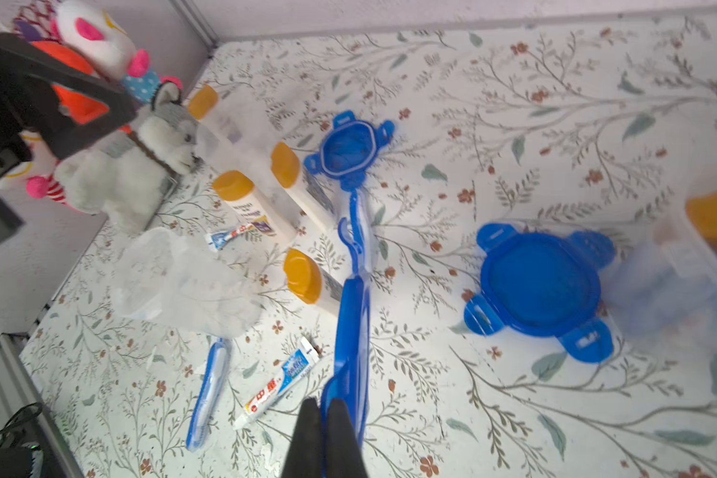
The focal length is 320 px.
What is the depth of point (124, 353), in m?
0.462
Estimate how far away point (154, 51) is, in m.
0.700
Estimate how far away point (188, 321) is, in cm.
30.9
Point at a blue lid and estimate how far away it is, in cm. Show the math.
Location: (540, 282)
Edges: (524, 332), (556, 237)
Span in the image = sqrt((556 - 524)^2 + (332 - 237)^2) = 100 px
Actual span ≈ 8.6 cm
Distance = focal length * actual span / span in the image = 320 * 8.6 / 100 = 27.5 cm
